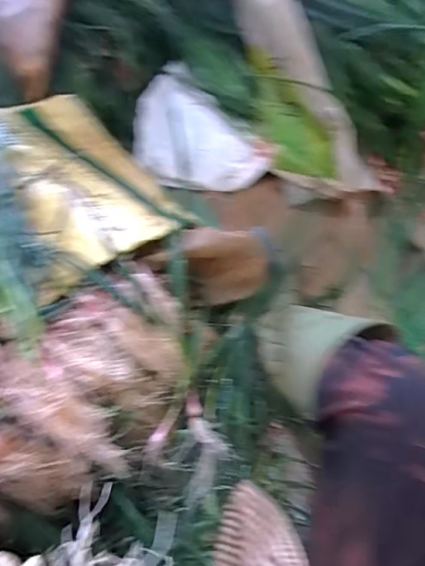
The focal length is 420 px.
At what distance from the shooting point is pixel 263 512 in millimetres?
449

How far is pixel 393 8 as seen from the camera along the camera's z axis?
2.240 feet

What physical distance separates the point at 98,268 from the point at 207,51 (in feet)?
1.828

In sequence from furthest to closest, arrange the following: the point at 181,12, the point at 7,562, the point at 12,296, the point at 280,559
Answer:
the point at 181,12 > the point at 12,296 > the point at 280,559 > the point at 7,562

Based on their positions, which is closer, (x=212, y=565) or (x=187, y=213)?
(x=212, y=565)

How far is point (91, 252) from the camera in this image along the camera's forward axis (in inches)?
21.51

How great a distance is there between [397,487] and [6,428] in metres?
0.349

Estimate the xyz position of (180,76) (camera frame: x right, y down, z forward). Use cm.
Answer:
(-6.6, -43.0, 88.0)

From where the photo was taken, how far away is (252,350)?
0.606 meters

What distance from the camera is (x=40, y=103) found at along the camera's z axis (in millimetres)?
764

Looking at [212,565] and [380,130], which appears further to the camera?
[380,130]

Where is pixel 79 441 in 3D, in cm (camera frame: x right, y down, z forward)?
(-13.0, 15.5, 41.2)

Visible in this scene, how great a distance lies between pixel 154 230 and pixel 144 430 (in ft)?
0.922

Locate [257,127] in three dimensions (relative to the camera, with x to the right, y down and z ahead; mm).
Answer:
(90, -308, 839)

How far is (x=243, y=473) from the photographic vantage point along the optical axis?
1.938 feet

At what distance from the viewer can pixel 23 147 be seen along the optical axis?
0.630m

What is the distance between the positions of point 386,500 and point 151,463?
0.963 feet

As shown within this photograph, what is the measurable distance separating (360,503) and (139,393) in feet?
0.970

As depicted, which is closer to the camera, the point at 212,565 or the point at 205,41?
the point at 212,565

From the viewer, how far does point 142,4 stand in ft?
2.682

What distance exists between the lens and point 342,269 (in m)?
0.761

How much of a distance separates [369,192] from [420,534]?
0.656 metres

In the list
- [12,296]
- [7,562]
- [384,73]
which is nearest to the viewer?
[7,562]
